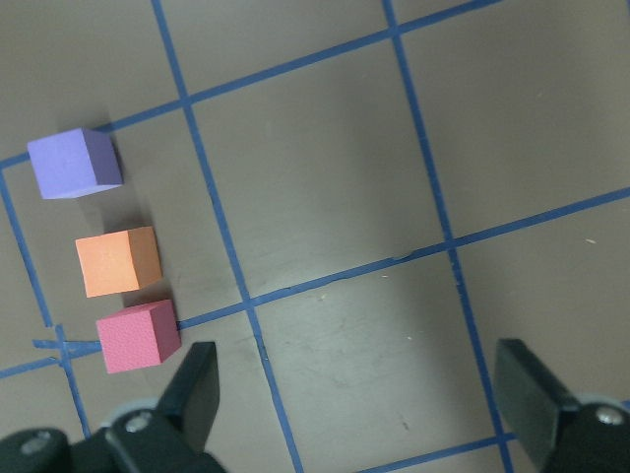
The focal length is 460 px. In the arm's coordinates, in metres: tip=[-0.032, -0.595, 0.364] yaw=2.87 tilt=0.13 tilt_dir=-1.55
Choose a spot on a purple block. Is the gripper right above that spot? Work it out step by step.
Purple block: pixel (75, 165)
Where the gripper would land: (352, 242)
Offset right in the picture ≈ -0.283 m
Offset up in the picture ≈ 0.087 m
Picture right, in the arm's axes = (cos(yaw), sin(yaw)) = (cos(2.87), sin(2.87)) = (-0.963, 0.268)
Picture up, in the arm's axes = (-sin(yaw), cos(yaw)) = (-0.268, -0.963)
Move = offset right × picture right + offset up × picture up = -0.283 × (-0.963, 0.268) + 0.087 × (-0.268, -0.963) = (0.249, -0.160) m
New position = tip + move = (-0.032, -0.595) + (0.249, -0.160) = (0.217, -0.755) m
Length of the move = √(0.249² + (-0.160)²) = 0.296 m
Lined up (within 0.02 m)? 0.296 ≥ 0.02, so no
